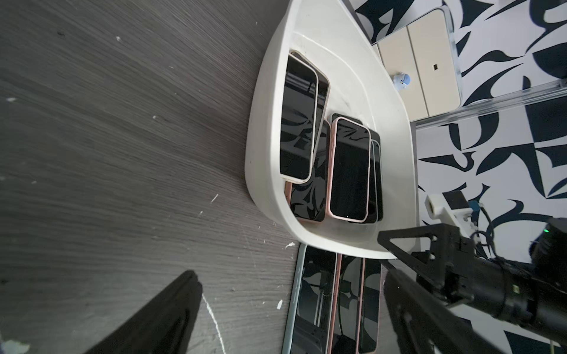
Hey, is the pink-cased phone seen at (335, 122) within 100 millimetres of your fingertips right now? No.
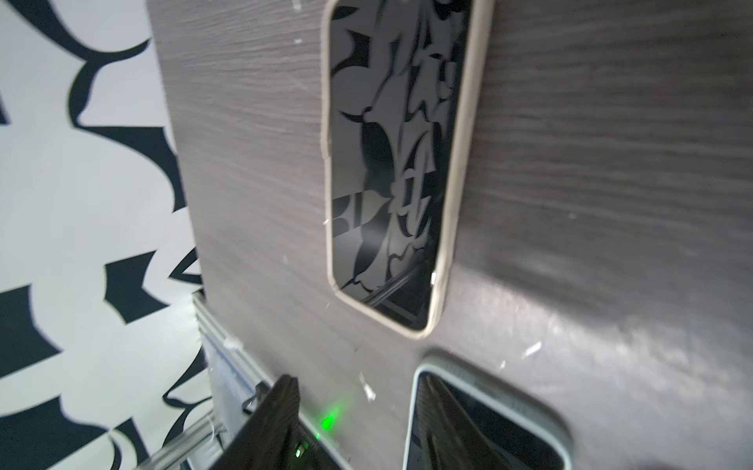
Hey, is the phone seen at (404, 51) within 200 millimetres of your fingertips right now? Yes.
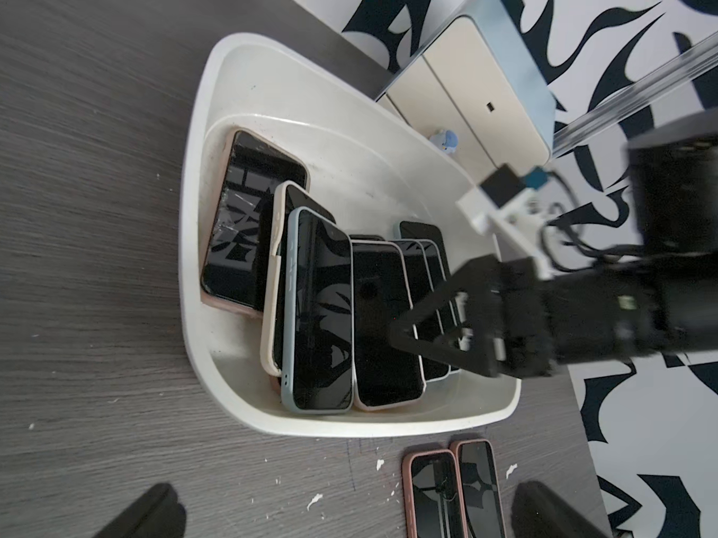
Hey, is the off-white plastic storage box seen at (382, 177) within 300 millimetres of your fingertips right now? No.
